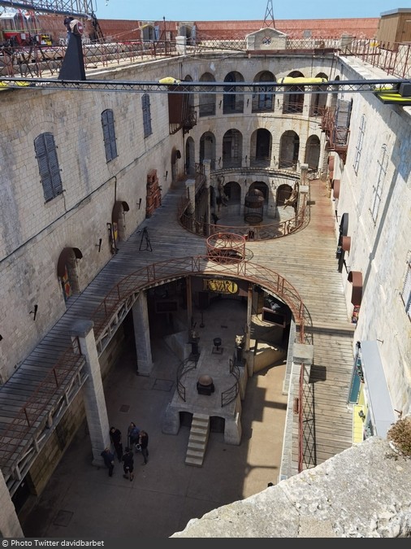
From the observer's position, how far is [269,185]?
35.1 metres

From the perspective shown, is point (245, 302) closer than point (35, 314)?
No

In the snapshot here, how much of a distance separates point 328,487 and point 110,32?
3967 centimetres

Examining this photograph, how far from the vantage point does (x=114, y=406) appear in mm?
18250

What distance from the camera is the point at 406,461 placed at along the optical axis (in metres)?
4.91

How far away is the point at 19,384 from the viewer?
13141 mm

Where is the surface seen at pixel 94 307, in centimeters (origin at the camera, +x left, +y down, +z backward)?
(439, 132, -1662)

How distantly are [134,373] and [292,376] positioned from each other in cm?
908

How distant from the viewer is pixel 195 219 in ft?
89.1

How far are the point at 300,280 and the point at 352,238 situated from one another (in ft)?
9.48

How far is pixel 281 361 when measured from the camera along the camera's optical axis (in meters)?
20.5

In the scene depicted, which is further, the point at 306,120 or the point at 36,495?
the point at 306,120

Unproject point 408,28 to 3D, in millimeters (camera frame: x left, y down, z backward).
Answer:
(-7686, -9266, -15852)

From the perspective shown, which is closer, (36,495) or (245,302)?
(36,495)

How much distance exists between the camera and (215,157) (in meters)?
35.2

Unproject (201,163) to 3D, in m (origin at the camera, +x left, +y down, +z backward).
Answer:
(0.35, -8.78, -33.09)

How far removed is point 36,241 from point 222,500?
35.9 ft

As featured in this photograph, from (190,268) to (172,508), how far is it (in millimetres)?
9472

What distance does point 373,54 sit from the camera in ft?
54.3

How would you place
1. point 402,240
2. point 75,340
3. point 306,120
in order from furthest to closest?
point 306,120, point 75,340, point 402,240

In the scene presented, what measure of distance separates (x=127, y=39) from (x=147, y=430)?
33120 millimetres

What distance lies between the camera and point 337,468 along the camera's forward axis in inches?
191

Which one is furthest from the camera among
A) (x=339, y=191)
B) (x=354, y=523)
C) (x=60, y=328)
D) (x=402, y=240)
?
(x=339, y=191)
